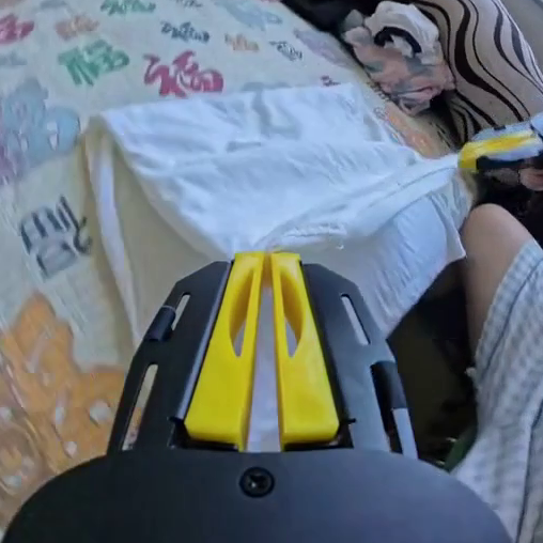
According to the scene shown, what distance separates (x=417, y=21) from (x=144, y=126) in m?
0.68

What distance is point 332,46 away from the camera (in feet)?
1.95

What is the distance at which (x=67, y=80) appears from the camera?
287 mm

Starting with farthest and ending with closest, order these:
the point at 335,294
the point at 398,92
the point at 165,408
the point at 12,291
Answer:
the point at 398,92 → the point at 12,291 → the point at 335,294 → the point at 165,408

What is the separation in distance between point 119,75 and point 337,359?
43.5cm

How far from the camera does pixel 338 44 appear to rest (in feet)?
2.03

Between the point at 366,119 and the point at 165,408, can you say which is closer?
the point at 165,408

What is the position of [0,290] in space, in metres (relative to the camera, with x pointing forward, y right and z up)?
(0.196, -0.235, -0.022)

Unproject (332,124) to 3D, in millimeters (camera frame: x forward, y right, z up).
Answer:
(430, 98, 230)

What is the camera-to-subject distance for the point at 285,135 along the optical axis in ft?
1.22

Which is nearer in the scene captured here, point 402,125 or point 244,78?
point 244,78

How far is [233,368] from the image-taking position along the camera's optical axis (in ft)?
0.25

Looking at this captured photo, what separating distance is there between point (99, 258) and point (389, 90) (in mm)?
692

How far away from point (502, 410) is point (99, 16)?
86.9 cm

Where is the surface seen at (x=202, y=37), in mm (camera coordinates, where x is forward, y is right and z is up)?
(410, -119, 401)

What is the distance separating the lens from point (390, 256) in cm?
38.1

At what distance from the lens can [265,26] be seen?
0.51m

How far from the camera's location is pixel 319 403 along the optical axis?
0.224ft

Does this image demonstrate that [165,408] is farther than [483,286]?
No

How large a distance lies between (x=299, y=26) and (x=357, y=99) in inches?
11.75

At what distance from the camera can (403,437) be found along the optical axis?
61mm

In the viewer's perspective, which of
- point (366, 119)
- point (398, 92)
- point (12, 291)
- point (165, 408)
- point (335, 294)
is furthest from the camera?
point (398, 92)

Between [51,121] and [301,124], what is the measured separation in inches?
13.07
